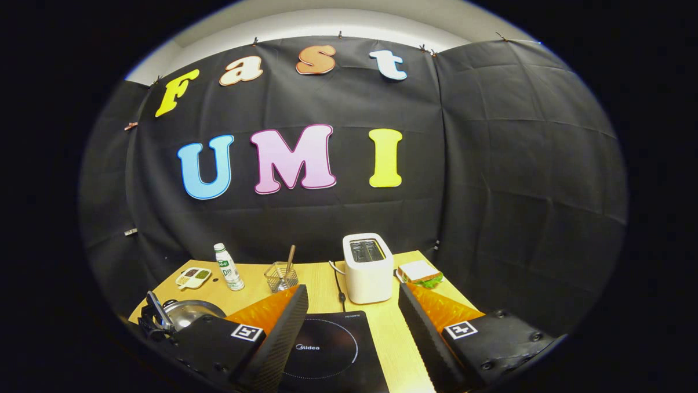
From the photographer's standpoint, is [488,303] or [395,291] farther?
[488,303]

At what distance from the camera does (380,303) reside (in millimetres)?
456

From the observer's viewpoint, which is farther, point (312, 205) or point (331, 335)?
point (312, 205)

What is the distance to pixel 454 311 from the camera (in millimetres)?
76

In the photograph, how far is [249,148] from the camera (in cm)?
75.8

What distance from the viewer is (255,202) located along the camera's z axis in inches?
31.65

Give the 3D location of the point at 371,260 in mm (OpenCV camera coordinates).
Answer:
(58, 187, 457)

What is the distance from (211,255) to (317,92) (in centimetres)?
110.3

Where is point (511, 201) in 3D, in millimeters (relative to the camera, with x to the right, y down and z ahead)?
(733, 15, 606)

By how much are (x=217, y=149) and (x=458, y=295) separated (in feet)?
3.850

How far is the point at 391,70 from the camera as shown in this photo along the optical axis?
2.731ft

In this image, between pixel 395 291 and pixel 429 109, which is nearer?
pixel 395 291

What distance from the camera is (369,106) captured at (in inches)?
32.86

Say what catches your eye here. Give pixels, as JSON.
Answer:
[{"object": "cooktop", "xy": [328, 353]}, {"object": "pot", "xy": [192, 312]}]

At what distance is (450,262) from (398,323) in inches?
28.54

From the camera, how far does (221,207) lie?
769mm

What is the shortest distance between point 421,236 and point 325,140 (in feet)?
2.537

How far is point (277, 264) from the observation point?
0.588m
